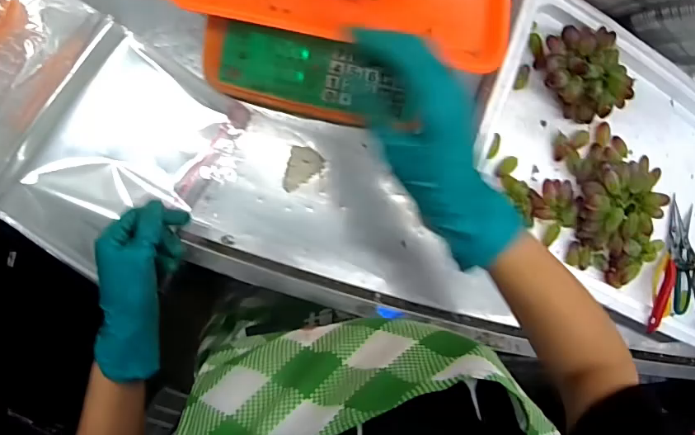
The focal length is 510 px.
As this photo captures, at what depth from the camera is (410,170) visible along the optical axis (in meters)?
0.305

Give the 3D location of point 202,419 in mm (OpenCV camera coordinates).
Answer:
(-70, 107, 240)

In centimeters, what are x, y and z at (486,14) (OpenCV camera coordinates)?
(13.1, -17.6, 41.9)

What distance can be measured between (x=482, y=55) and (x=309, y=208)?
0.229 meters

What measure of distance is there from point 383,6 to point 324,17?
0.172ft

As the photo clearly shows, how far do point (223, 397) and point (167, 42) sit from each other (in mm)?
386

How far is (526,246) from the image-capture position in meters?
0.322

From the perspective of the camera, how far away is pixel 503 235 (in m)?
0.320

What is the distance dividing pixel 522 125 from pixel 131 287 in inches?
16.51

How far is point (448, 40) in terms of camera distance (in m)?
0.416

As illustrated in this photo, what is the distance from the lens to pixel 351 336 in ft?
0.929

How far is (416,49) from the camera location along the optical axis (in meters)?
0.288

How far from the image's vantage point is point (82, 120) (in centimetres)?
46.0

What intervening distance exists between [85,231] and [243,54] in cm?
24.7

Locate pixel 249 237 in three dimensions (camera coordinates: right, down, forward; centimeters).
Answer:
(-9.9, 2.1, 51.4)

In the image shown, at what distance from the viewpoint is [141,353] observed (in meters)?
0.365

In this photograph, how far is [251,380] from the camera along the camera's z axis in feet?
0.858
